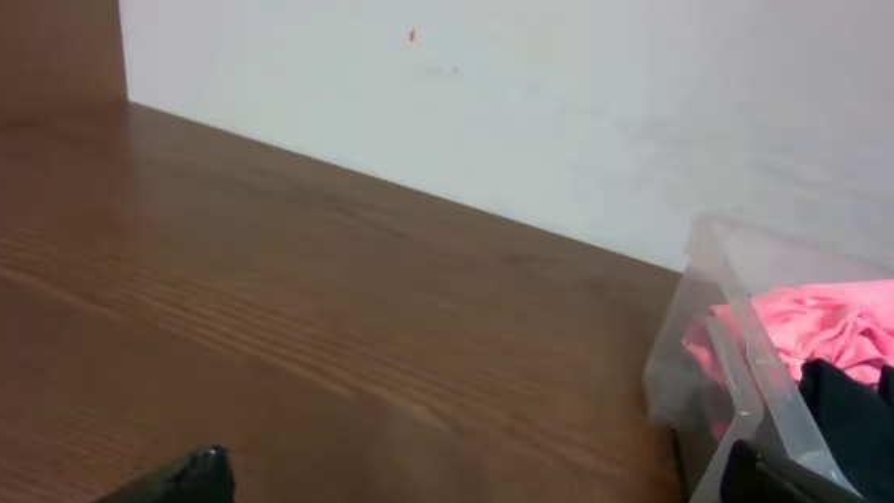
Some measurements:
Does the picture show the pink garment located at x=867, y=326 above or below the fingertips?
Above.
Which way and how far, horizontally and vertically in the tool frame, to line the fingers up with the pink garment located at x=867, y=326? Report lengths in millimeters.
245 mm right and 86 mm down.
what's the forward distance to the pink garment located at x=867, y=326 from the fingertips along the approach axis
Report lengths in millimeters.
198 mm.
